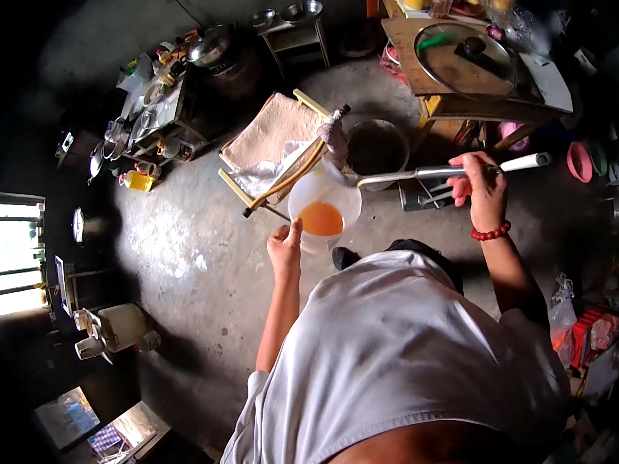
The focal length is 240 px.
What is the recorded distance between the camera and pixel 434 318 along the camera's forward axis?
0.216 metres

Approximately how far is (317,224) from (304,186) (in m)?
0.202

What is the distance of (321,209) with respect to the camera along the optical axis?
0.693m

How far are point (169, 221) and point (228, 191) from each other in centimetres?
67.3

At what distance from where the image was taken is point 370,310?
25.6 cm

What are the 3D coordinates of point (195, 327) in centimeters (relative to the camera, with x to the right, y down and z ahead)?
(-99.5, 77.6, 171.7)

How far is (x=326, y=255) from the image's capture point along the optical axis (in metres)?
1.374

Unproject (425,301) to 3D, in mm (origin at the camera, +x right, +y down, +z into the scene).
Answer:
(129, 79, 238)

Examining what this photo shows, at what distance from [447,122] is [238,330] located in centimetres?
196.8

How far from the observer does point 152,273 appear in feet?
6.053

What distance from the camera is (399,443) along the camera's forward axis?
102mm

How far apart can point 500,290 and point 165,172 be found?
2161mm

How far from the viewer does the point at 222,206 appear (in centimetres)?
157.6

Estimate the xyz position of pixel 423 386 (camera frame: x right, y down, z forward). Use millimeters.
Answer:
(83, 121, 139)

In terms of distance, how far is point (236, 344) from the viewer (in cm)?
163.4

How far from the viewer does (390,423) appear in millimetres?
118
